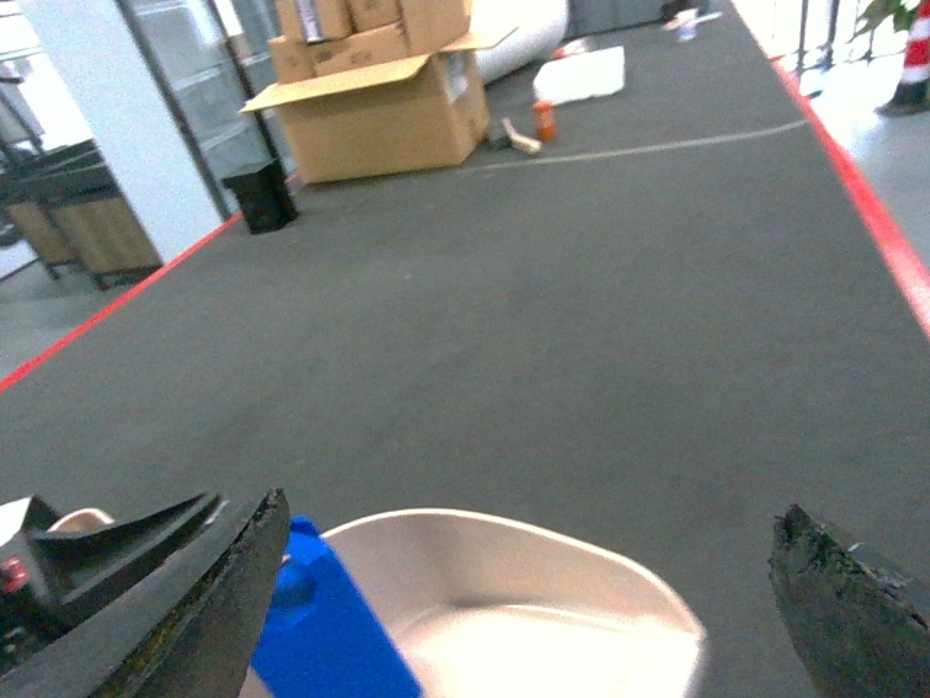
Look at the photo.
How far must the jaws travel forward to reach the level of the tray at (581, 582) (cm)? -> 9.3
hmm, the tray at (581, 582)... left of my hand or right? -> right
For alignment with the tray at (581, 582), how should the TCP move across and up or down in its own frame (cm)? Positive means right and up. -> (3.5, -13.6)
